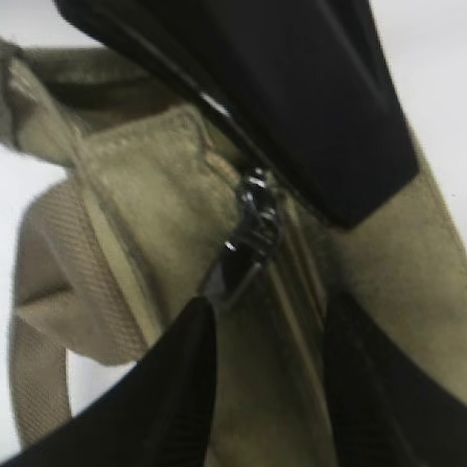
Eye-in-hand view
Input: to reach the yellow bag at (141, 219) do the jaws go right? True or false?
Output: False
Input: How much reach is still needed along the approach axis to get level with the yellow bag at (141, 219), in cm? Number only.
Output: 2.2
